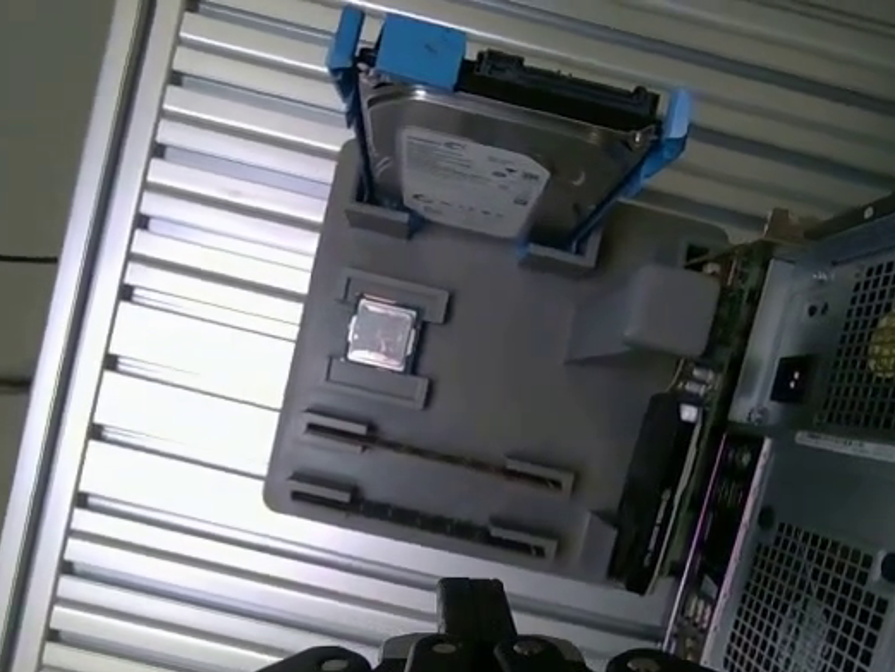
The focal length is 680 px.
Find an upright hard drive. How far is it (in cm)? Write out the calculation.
Pixel: (497, 164)
Edges: (343, 98), (644, 180)
Size in the image = √((644 - 343)² + (180 - 98)²) = 312 px
Actual size ≈ 11.0 cm
Distance from the camera = focal length · actual size / size in the image = 680 · 11.0 / 312 = 24.0 cm
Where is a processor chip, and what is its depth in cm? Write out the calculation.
Pixel: (383, 332)
Edges: (348, 327), (416, 341)
Size in the image = √((416 - 348)² + (341 - 327)²) = 69 px
Actual size ≈ 3.6 cm
Distance from the camera = focal length · actual size / size in the image = 680 · 3.6 / 69 = 35.5 cm
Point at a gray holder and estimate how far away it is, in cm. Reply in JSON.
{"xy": [533, 387], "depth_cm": 36.5}
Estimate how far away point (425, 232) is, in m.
0.36
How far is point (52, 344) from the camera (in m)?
0.37
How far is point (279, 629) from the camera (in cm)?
38.0
